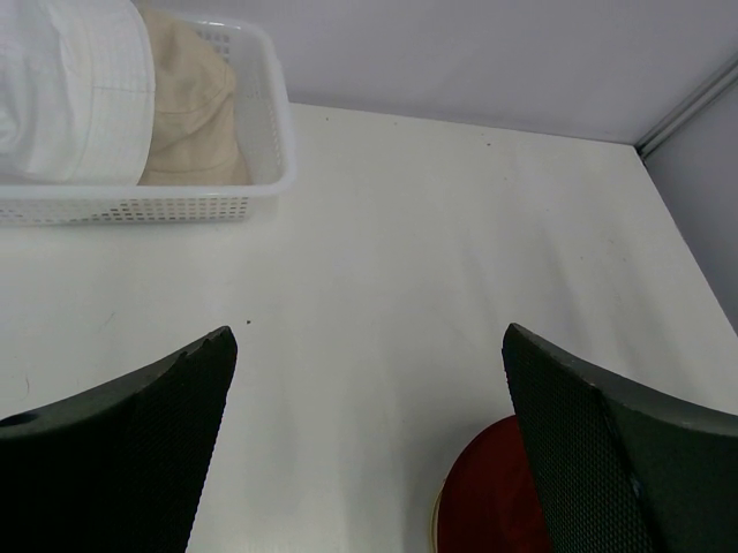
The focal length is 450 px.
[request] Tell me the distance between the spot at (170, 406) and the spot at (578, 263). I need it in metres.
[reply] 0.682
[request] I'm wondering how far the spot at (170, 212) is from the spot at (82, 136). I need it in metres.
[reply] 0.113
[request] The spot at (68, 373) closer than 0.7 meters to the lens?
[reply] Yes.
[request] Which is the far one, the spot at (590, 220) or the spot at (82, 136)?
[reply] spot at (590, 220)
